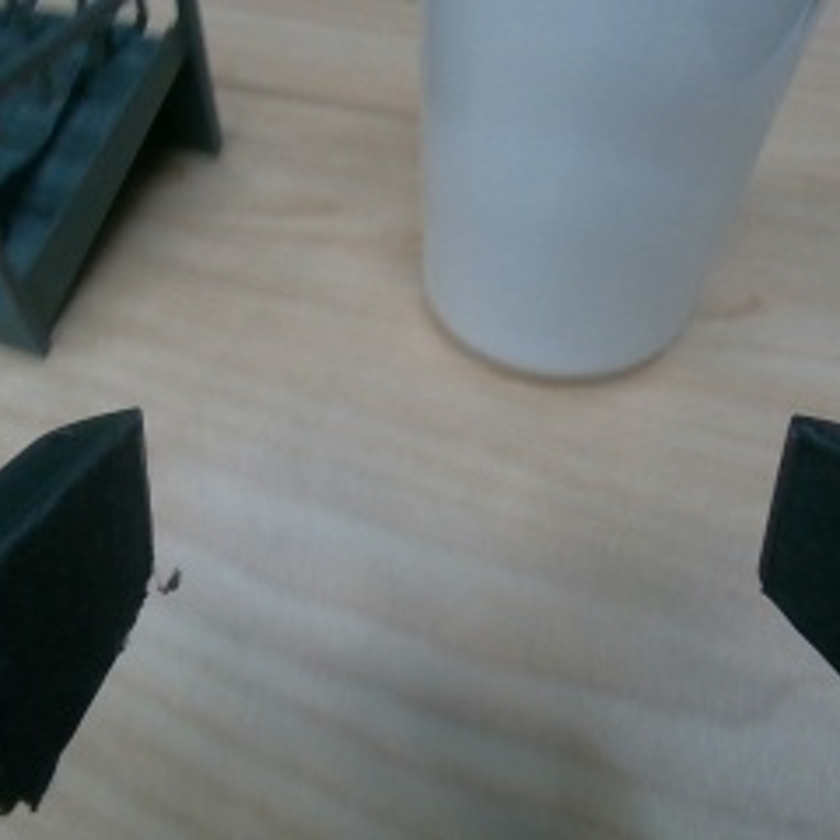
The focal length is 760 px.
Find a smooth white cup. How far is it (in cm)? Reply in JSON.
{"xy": [600, 99], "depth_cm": 12.2}
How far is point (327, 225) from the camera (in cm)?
21.5
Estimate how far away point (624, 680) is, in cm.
13.3
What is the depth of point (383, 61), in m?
0.274
